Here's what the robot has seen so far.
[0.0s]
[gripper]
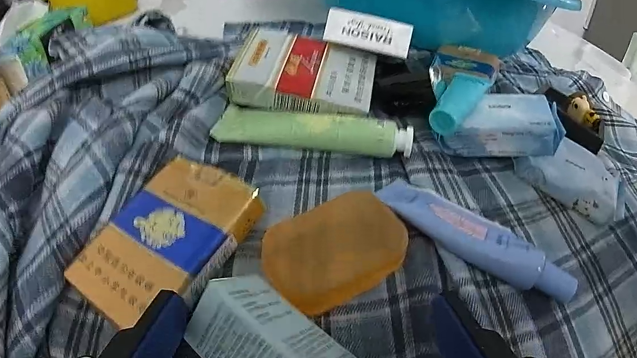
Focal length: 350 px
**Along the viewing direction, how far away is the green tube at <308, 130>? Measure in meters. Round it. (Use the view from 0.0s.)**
0.19 m

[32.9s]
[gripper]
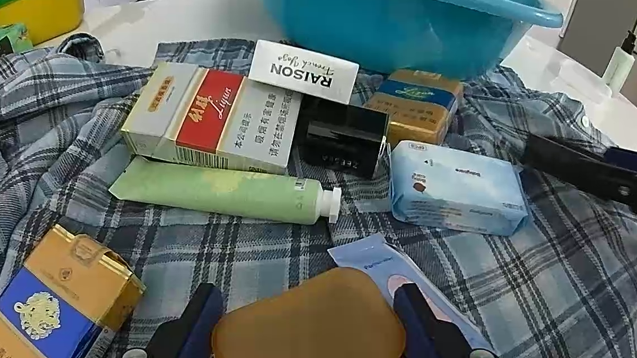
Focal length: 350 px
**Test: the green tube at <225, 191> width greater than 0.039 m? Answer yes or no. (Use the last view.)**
No

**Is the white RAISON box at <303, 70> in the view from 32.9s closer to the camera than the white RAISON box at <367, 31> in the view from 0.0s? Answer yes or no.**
Yes

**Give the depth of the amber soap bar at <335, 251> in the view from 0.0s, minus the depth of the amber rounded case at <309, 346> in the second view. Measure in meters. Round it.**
0.04 m

